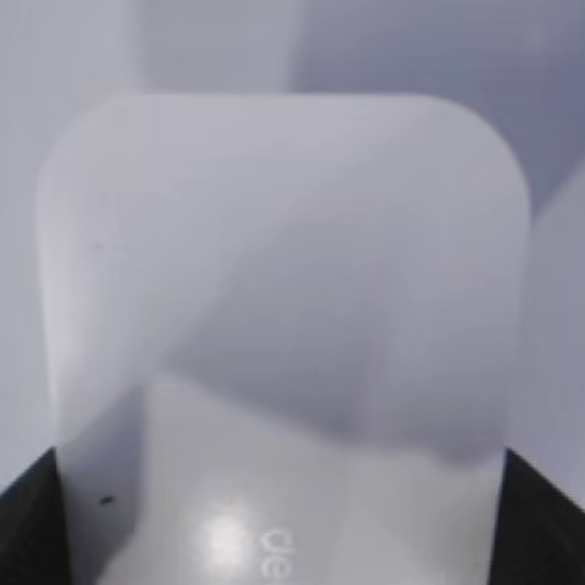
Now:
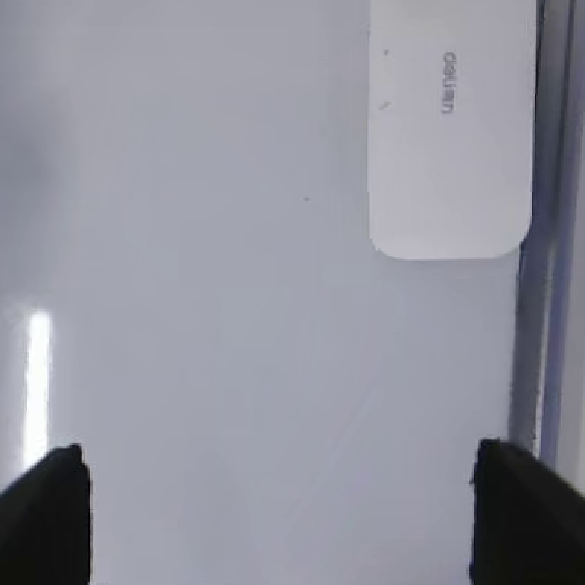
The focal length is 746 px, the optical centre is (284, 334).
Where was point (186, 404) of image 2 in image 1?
out of view
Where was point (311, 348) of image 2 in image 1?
out of view
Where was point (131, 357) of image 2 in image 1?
out of view
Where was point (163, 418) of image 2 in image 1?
out of view
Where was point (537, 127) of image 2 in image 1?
out of view
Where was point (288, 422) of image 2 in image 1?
out of view
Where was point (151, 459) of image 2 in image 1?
out of view
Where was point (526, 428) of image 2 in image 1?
out of view
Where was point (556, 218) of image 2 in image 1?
out of view
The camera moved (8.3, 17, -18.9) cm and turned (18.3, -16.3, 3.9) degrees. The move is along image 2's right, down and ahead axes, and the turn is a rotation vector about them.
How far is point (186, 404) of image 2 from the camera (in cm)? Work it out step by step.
Match in image 1: out of view, so can't triangulate
Depth ≈ 35.6 cm
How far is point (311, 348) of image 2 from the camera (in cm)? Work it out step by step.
Match in image 1: out of view, so can't triangulate
Depth ≈ 33.9 cm
